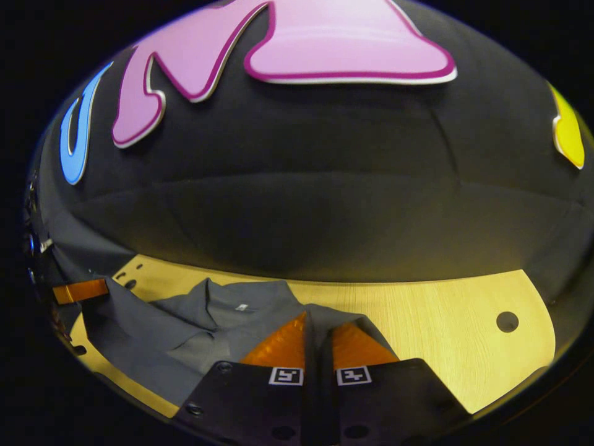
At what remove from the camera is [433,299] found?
0.853ft

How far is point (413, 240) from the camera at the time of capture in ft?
0.684

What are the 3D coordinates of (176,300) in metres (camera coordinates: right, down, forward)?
(-0.254, 0.177, 0.325)

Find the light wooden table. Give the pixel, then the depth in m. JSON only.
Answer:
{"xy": [442, 334], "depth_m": 0.190}

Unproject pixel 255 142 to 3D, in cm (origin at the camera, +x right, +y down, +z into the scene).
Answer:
(-3.7, -7.8, 15.4)

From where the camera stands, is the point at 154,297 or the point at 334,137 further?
the point at 154,297

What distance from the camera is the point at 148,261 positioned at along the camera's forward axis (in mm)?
509

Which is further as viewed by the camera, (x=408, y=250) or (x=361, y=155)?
(x=408, y=250)

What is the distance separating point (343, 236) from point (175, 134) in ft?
0.744

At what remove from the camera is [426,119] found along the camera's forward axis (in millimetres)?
109

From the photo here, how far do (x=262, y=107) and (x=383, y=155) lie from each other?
10.7 centimetres

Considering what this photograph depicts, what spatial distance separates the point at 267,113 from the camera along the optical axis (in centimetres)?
13.3

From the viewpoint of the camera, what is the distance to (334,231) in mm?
222

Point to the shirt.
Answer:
[163,341]

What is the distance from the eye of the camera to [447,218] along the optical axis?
0.173 m

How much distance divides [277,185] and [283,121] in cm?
7.0

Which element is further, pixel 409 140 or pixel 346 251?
pixel 346 251

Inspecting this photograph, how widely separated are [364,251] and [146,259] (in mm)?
665

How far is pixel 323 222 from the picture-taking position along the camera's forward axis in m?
0.212
